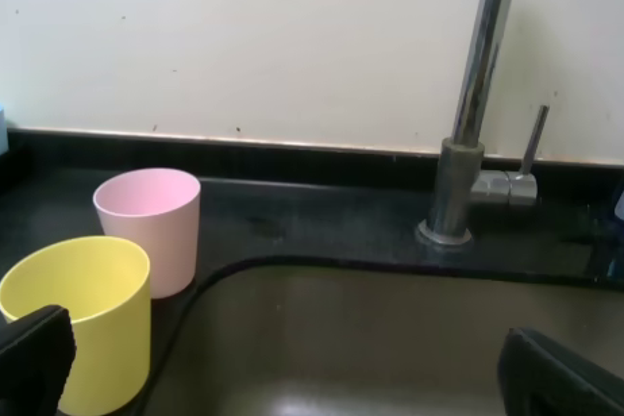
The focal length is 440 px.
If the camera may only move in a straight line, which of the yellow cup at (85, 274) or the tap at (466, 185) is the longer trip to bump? The tap.
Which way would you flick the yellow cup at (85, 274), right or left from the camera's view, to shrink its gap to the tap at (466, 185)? Right.
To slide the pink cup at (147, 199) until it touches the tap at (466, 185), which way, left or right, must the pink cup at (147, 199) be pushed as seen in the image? Right.
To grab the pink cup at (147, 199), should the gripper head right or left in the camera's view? Left.
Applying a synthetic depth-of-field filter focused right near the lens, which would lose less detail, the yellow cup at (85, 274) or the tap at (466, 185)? The yellow cup.
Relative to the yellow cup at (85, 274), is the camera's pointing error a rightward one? Yes.
